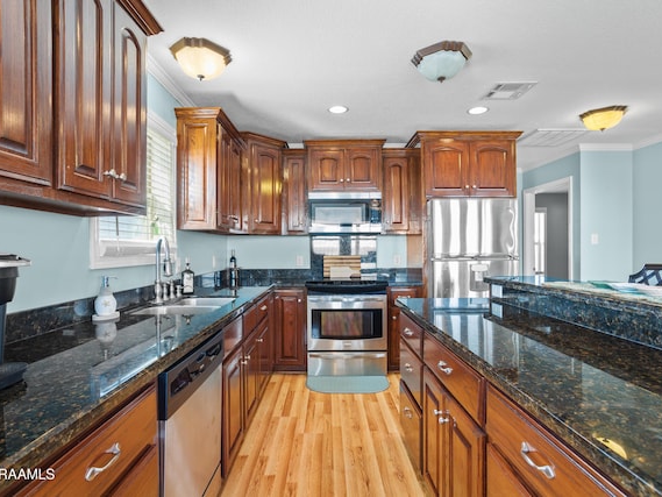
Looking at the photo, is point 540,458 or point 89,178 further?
point 89,178

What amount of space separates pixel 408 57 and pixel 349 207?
1.68 m

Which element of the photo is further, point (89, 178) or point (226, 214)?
point (226, 214)

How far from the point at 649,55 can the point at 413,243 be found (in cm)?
230

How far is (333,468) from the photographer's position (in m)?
1.97

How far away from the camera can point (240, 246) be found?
402 centimetres

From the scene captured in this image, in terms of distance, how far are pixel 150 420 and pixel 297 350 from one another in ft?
7.97

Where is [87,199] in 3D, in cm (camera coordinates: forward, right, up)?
(118, -83, 17)

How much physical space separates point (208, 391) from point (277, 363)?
195 cm

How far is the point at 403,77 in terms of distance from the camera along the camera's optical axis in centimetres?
242

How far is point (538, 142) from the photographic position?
3965mm

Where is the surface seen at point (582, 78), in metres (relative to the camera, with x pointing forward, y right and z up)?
(2.49, 1.75, 1.19)

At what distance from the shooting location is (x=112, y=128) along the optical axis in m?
1.29

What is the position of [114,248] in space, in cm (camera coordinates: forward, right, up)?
(180, -113, 0)

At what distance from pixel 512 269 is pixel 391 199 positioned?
1344 millimetres

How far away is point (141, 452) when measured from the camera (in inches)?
38.5

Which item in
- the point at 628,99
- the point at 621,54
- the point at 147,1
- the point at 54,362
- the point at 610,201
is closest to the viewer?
the point at 54,362

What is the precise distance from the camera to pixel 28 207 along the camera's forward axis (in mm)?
1288

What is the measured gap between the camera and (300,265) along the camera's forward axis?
4060mm

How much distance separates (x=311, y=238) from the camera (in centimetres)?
404

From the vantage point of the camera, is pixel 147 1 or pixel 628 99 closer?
pixel 147 1

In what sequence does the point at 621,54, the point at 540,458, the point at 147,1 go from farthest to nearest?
1. the point at 621,54
2. the point at 147,1
3. the point at 540,458

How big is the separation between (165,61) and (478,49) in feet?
6.25
